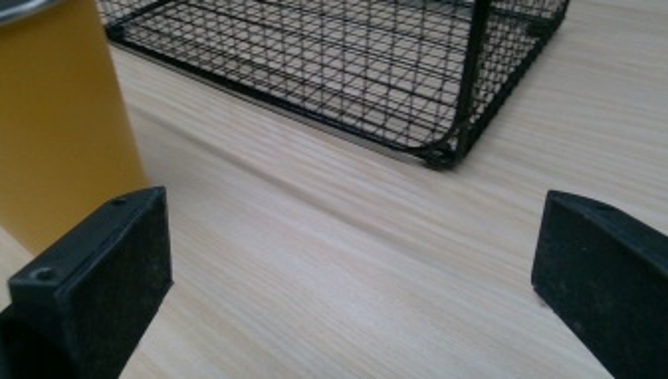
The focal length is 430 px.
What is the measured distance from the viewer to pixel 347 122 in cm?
26.1

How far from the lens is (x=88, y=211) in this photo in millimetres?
168

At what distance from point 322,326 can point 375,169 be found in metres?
0.09

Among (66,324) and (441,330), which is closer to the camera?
(66,324)

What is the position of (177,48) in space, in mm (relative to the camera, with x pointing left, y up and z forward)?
(126, 113, 334)

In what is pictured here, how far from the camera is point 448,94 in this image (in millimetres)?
278

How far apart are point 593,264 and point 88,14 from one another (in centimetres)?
15.8

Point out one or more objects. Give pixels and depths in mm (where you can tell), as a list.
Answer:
- basket [355, 26]
- cup [4, 86]: 120 mm

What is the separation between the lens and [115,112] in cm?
16.4

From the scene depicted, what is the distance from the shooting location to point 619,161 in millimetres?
236

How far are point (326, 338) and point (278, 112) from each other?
0.15 meters

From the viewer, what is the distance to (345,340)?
165 mm

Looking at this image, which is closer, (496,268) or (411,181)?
(496,268)

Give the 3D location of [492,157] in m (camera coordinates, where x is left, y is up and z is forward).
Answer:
(-0.086, 0.017, 0.238)

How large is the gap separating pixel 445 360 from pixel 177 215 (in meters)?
0.14

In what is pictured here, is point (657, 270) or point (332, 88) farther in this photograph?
point (332, 88)

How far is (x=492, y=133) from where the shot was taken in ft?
0.83

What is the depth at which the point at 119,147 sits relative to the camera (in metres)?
0.17
